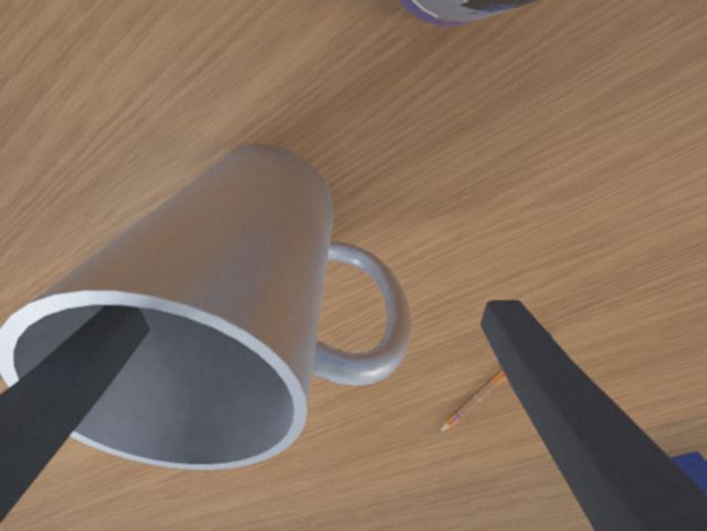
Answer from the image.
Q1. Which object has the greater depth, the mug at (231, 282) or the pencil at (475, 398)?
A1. The pencil

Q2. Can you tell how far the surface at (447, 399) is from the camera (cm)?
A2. 26.6cm

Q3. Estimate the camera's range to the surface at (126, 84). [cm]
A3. 13.7cm

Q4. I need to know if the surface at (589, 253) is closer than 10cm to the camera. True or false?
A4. False

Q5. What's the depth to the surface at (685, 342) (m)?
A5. 0.225m

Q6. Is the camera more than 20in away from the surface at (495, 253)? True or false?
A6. False

